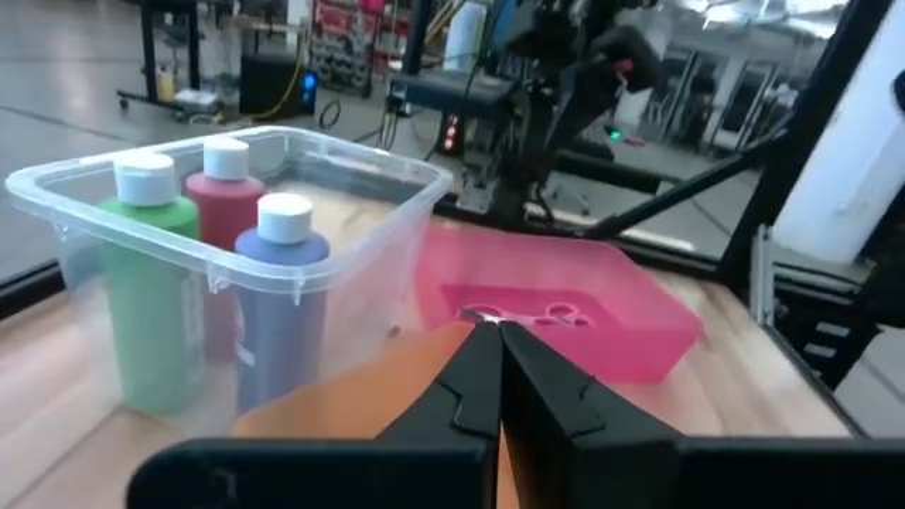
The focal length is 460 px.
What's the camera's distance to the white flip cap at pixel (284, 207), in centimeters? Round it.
~24 cm.

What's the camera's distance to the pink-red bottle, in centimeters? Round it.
~30 cm.

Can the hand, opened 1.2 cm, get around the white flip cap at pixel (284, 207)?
No.

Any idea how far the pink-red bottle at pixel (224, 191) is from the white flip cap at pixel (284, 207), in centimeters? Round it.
~9 cm.

